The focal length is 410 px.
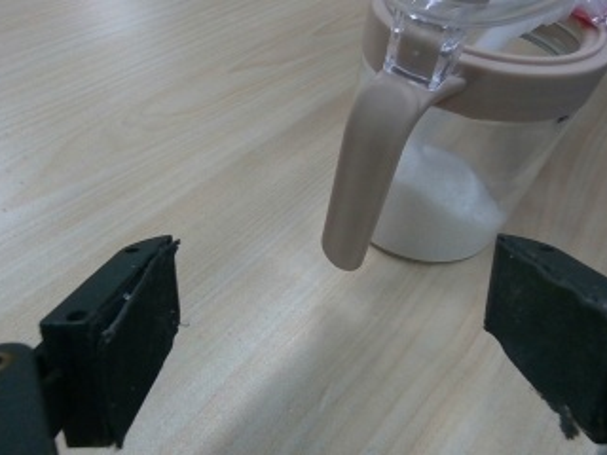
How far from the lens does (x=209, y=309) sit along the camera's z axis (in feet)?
0.528

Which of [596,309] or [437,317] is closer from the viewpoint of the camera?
[596,309]

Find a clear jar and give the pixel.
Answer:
[458, 179]

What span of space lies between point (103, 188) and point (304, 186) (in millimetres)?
98

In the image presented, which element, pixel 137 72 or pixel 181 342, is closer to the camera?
pixel 181 342

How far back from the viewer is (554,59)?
115mm

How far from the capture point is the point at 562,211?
21.1cm

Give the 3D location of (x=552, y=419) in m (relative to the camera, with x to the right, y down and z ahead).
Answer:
(0.087, 0.067, 0.142)

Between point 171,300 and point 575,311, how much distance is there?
81 mm

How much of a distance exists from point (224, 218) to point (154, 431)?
9.3 cm

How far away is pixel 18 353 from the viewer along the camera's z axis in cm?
6.4

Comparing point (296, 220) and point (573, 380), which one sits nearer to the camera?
point (573, 380)

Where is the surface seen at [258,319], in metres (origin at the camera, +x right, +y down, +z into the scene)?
(-0.017, 0.036, 0.160)

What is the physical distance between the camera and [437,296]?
17.2cm

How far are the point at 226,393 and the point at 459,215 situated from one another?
110 mm

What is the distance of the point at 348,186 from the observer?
12.6 centimetres

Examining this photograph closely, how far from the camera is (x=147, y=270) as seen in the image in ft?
0.266

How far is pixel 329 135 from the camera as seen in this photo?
238 millimetres
